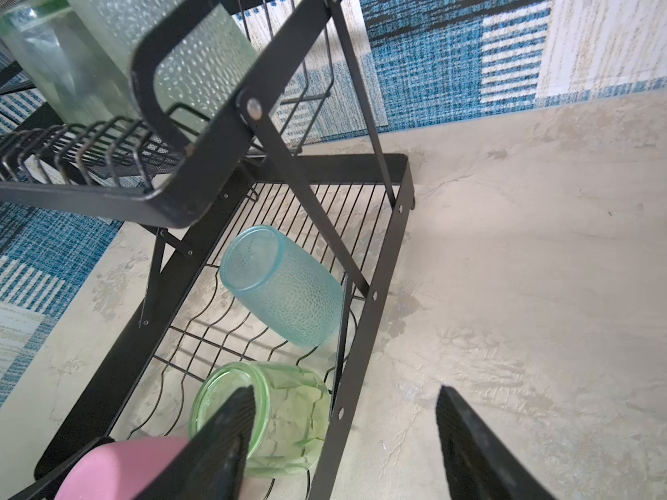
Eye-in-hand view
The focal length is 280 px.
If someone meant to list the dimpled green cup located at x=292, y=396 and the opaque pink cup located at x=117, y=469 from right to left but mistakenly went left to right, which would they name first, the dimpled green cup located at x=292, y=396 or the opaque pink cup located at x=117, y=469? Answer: the opaque pink cup
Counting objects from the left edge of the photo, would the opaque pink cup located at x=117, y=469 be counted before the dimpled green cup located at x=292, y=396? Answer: yes
